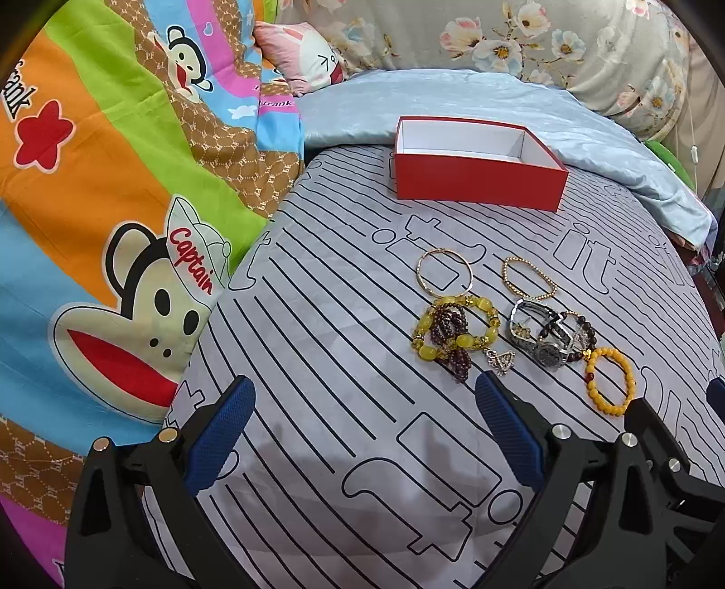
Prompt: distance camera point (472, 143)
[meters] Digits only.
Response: 0.418

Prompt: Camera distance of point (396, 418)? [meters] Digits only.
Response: 0.181

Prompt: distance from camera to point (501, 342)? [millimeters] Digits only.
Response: 208

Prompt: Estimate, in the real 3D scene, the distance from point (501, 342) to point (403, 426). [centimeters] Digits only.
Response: 10.5

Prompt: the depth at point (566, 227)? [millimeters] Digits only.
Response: 284

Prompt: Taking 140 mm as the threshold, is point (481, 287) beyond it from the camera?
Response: yes

